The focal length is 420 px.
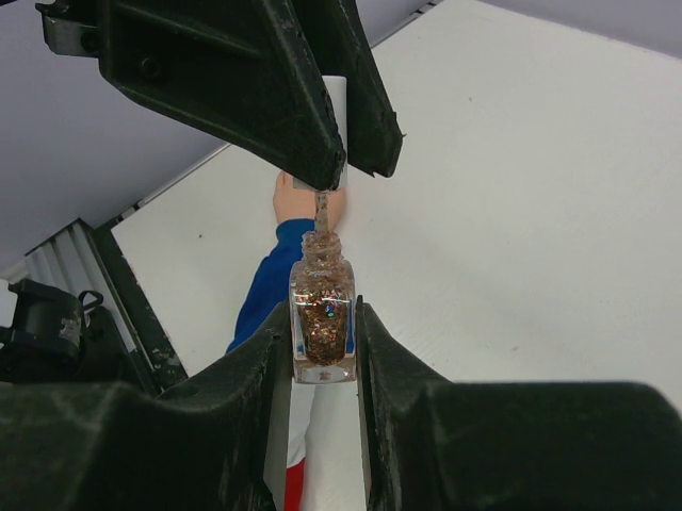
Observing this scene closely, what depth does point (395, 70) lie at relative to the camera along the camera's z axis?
2.149 feet

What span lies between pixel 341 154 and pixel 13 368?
1.279 feet

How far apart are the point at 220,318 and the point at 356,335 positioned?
0.382 metres

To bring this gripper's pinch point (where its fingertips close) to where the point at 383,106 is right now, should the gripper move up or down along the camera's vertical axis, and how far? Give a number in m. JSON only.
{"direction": "up", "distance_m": 0.061}

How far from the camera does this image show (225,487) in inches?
2.42

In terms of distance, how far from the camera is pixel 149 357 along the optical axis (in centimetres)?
47.8

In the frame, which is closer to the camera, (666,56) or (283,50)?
(283,50)

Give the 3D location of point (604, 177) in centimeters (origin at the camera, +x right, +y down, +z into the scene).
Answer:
(28.9, -8.9, 45.8)

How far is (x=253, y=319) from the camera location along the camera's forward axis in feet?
1.365

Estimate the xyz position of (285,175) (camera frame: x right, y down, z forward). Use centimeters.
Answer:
(-7.6, -10.7, 54.1)

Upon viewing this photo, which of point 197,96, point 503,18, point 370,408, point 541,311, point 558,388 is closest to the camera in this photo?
point 558,388

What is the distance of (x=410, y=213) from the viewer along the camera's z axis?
49.5cm

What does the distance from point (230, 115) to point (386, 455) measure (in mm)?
97

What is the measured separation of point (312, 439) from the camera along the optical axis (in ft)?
1.246

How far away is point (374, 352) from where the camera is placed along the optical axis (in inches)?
3.88

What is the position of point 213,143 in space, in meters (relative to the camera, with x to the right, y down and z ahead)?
(-0.216, -0.190, 0.692)

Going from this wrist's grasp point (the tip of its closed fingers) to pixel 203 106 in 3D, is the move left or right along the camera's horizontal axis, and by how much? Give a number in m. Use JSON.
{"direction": "left", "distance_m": 0.035}

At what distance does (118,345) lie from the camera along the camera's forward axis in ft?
1.577

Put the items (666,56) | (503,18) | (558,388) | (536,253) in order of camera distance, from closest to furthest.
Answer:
(558,388) < (536,253) < (666,56) < (503,18)

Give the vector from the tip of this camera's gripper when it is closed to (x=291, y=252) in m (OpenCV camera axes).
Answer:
(-0.047, -0.025, 0.273)

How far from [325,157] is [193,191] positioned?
0.559 meters

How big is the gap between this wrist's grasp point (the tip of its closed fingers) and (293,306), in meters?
0.026

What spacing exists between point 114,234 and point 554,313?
577 mm

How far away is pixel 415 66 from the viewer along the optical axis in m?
0.649

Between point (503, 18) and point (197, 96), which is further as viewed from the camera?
point (503, 18)

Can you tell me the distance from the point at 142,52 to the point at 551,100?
0.552 meters

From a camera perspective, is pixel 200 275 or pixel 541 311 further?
pixel 200 275
